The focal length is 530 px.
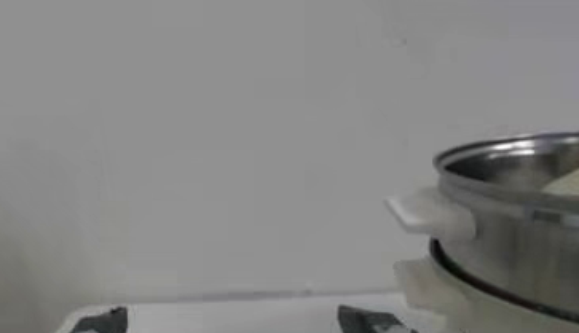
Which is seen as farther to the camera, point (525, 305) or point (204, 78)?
point (204, 78)

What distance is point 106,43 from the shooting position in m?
0.65

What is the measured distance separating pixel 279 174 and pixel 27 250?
37.0cm

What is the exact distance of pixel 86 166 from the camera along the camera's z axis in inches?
26.60

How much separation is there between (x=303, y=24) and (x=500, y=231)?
403 mm

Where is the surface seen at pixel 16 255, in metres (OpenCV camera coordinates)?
(-0.386, 0.126, 0.689)

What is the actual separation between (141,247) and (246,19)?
33.2 cm

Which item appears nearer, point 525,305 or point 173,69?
point 525,305

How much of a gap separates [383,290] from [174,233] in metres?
0.29

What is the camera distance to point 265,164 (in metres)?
0.69

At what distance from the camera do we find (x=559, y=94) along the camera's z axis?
0.70 meters

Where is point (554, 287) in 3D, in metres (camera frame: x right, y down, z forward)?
(0.148, 0.069, 0.318)

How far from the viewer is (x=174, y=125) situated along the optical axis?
0.68 metres

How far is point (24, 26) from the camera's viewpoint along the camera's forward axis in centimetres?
63.9

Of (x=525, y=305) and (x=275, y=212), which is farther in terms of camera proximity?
(x=275, y=212)

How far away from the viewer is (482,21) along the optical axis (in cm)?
67.9

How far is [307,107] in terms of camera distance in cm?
68.3

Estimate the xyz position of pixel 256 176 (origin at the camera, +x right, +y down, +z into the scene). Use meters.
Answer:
(-0.046, 0.013, 0.694)

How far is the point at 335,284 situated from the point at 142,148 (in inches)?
12.58

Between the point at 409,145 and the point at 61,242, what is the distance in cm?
48.6

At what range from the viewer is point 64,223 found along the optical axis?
0.69 metres
